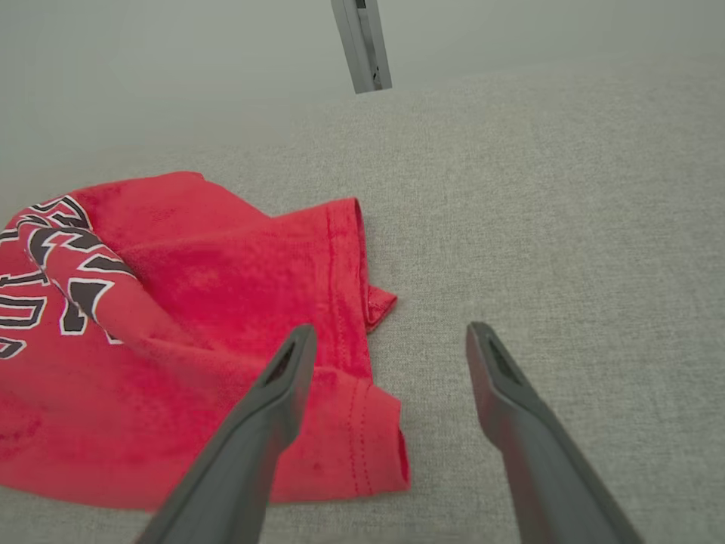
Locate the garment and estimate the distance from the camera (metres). (168, 339), 0.179 m
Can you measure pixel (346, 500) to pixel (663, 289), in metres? 0.166 m
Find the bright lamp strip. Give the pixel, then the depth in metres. Bright lamp strip not visible
